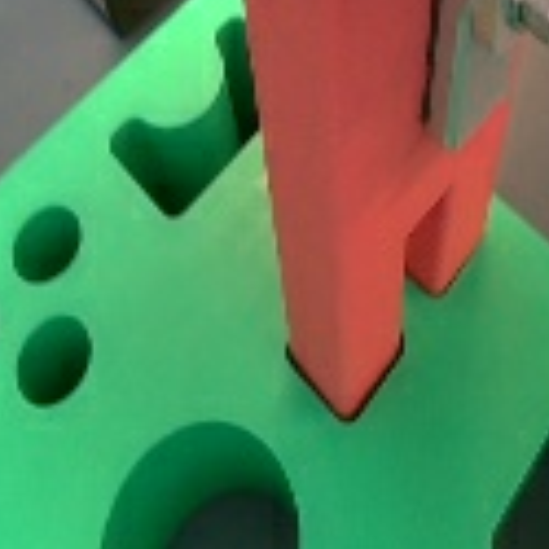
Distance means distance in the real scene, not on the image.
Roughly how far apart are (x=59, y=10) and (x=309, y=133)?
0.815 feet

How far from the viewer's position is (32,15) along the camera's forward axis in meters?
0.33

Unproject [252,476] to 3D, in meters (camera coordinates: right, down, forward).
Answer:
(-0.006, 0.048, 0.228)

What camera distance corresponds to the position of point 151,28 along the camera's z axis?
321 millimetres

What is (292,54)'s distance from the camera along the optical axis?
4.47 inches

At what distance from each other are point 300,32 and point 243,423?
0.11 m

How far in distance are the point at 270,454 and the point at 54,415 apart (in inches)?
2.42

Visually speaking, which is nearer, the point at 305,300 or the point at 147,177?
the point at 305,300

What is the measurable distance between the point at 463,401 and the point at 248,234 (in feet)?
0.25

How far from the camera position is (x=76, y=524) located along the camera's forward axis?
194 millimetres

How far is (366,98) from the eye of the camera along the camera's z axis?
11.8 centimetres

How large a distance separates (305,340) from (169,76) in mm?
104

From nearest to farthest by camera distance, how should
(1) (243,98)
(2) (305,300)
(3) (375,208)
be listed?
1. (3) (375,208)
2. (2) (305,300)
3. (1) (243,98)

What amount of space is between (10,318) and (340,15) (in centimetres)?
15.3

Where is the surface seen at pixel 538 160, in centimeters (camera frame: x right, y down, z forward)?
(10.9, -3.5, 27.1)

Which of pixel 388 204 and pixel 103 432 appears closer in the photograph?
pixel 388 204

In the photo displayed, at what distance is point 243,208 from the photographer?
224 millimetres

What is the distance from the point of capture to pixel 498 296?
0.20m

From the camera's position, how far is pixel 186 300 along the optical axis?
0.21 meters

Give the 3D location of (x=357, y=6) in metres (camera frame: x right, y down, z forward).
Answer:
(0.013, -0.031, 0.102)

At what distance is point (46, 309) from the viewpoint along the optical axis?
220 millimetres

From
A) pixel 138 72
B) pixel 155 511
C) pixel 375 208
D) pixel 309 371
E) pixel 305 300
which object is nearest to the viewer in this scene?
pixel 375 208

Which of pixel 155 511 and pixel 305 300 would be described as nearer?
pixel 305 300
